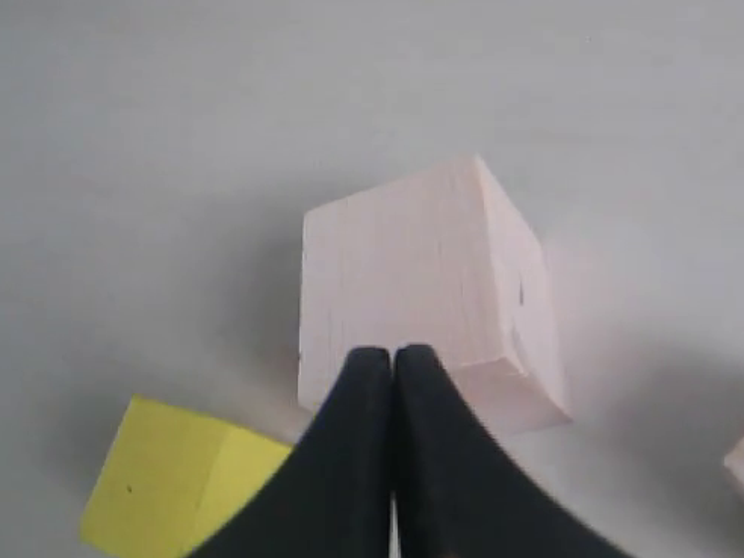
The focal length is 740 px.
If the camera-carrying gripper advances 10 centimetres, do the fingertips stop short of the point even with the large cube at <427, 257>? Yes.
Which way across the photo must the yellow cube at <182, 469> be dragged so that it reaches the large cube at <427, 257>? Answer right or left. Right.
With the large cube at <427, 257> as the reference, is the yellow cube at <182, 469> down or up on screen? Down.
